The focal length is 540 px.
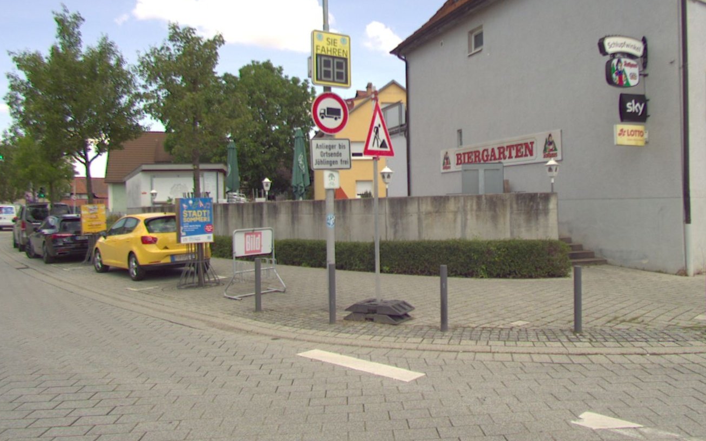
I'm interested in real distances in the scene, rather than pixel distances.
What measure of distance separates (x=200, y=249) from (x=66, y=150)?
597 centimetres

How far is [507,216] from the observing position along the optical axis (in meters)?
11.2

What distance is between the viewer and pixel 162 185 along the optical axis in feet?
84.4

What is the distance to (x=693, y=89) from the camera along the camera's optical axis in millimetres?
10155

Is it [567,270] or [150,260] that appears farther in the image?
[150,260]

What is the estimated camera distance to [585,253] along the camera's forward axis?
12020 millimetres

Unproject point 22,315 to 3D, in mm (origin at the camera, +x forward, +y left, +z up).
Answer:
(8564, 4974, -1385)

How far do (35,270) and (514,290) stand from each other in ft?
43.7

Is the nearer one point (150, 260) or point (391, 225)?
point (150, 260)

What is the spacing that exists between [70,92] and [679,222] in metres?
14.6

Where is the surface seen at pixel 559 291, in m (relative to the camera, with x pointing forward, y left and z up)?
(8.76, -3.43, -1.14)

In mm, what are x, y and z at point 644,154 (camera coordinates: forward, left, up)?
(10832, -6092, 1349)

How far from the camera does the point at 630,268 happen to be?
444 inches

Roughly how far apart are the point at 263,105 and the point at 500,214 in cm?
4482

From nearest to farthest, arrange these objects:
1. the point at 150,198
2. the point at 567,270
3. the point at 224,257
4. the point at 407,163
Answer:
1. the point at 567,270
2. the point at 224,257
3. the point at 407,163
4. the point at 150,198

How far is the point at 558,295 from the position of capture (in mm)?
8389

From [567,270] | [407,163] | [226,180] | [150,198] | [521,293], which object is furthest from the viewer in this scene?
[150,198]

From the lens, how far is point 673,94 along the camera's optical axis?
10119 mm

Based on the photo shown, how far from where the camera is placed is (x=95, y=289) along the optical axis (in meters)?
11.4

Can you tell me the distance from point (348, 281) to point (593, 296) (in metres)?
4.66

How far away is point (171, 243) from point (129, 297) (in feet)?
6.51

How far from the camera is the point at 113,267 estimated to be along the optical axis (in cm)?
1292
